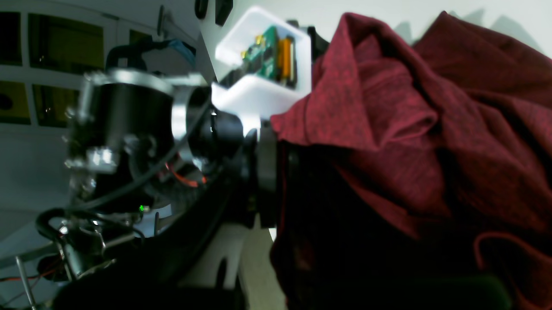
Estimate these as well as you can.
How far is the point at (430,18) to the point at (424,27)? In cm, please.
0.7 cm
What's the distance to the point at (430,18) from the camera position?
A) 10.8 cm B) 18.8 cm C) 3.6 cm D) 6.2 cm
B
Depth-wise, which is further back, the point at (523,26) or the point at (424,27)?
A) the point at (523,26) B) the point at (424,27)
B
